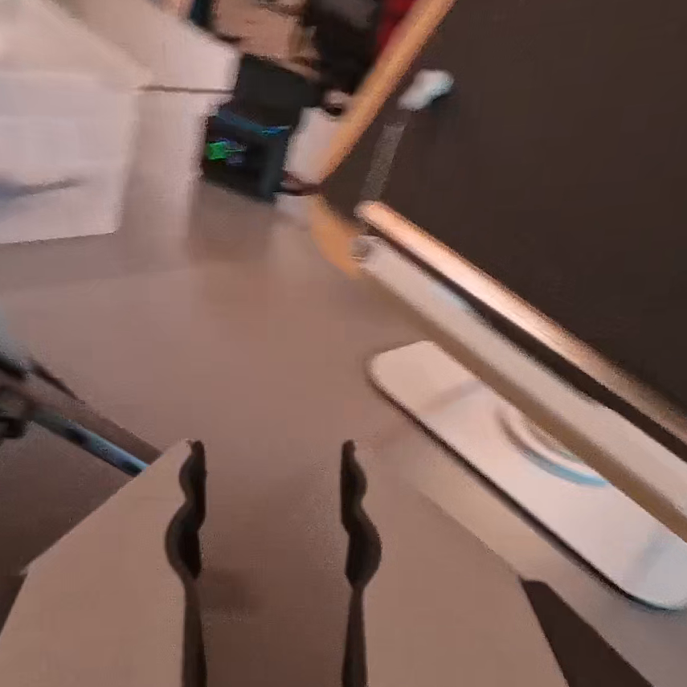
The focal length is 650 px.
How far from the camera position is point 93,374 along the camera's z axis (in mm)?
349

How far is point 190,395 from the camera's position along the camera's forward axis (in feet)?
1.168

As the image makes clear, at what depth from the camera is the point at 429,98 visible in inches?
14.19

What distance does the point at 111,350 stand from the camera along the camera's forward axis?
0.372 metres

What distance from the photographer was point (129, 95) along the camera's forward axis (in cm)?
43.7

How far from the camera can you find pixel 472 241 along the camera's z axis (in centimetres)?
33.0

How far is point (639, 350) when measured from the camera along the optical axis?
28.0 centimetres

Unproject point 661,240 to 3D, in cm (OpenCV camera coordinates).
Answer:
(12.5, -3.4, 29.2)

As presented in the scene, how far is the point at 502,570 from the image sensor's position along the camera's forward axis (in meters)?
0.093

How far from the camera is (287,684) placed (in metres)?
0.222
